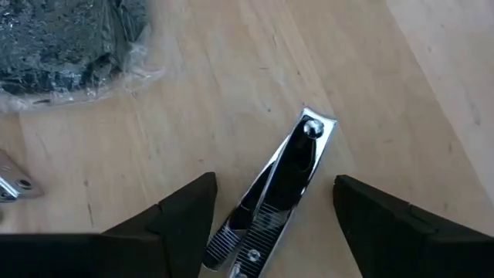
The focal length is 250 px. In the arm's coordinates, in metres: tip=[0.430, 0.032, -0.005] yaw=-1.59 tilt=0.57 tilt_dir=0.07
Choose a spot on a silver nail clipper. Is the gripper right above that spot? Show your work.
Silver nail clipper: pixel (282, 181)
Where the gripper would land: (271, 182)
Gap right in the picture ≈ 0.004 m
Gap up in the picture ≈ 0.000 m
Picture right, in the arm's axes = (cos(yaw), sin(yaw)) = (cos(-1.59), sin(-1.59)) = (-0.019, -1.000)
Picture up, in the arm's axes = (-sin(yaw), cos(yaw)) = (1.000, -0.019)
Move = gap right × picture right + gap up × picture up = 0.004 × (-0.019, -1.000) + 0.000 × (1.000, -0.019) = (0.000, -0.004) m
Target = tip + move = (0.430, 0.032) + (0.000, -0.004) = (0.430, 0.028) m
Length of the move = √(0.000² + (-0.004)²) = 0.004 m
Lined up (within 0.02 m)? 0.004 < 0.02, so yes
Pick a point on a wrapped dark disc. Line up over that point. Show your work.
Wrapped dark disc: pixel (62, 38)
Where the gripper would land: (271, 182)
Gap right in the picture ≈ -0.087 m
Gap up in the picture ≈ 0.058 m
Picture right, in the arm's axes = (cos(yaw), sin(yaw)) = (cos(-1.59), sin(-1.59)) = (-0.019, -1.000)
Picture up, in the arm's axes = (-sin(yaw), cos(yaw)) = (1.000, -0.019)
Move = gap right × picture right + gap up × picture up = -0.087 × (-0.019, -1.000) + 0.058 × (1.000, -0.019) = (0.060, 0.086) m
Target = tip + move = (0.430, 0.032) + (0.060, 0.086) = (0.490, 0.118) m
Length of the move = √(0.060² + 0.086²) = 0.105 m
Already lined up (within 0.02 m)? 0.105 ≥ 0.02, so no
